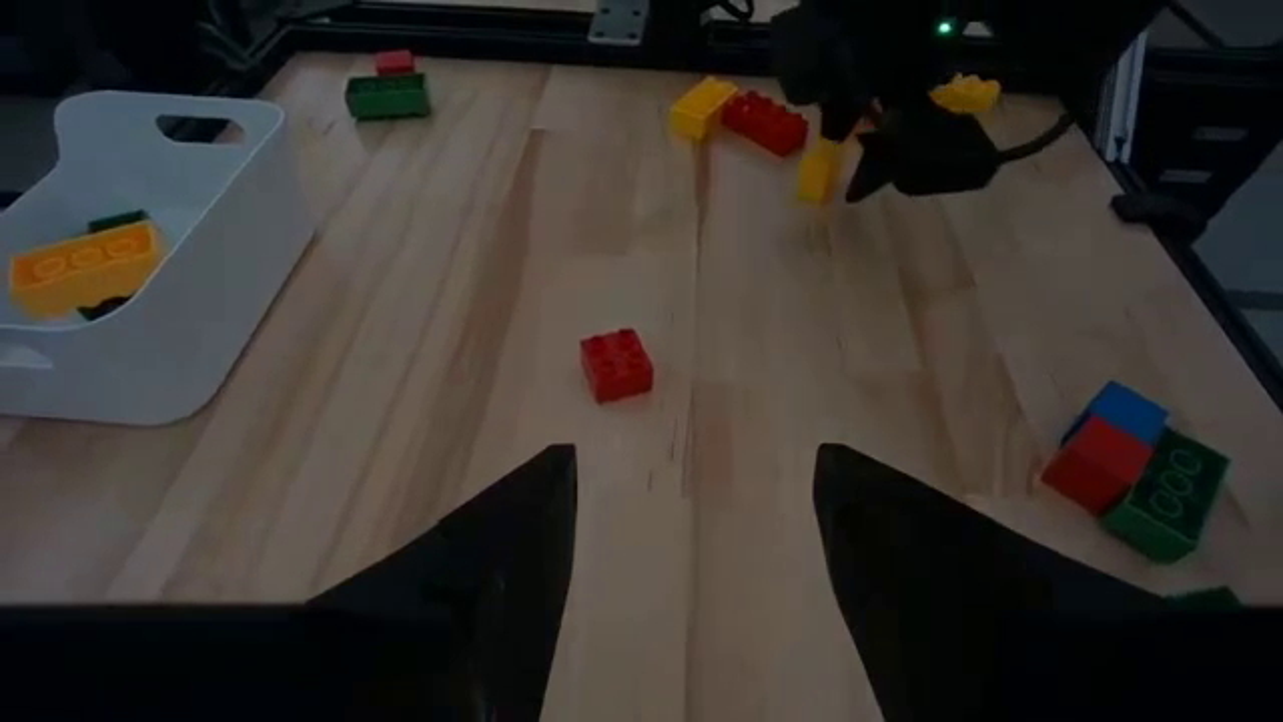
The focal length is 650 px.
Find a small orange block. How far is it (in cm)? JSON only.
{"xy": [91, 269], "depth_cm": 33.2}
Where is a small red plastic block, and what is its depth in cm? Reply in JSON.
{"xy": [612, 357], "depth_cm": 35.2}
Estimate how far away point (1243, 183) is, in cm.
64.6
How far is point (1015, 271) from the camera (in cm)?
44.0
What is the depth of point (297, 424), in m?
0.342
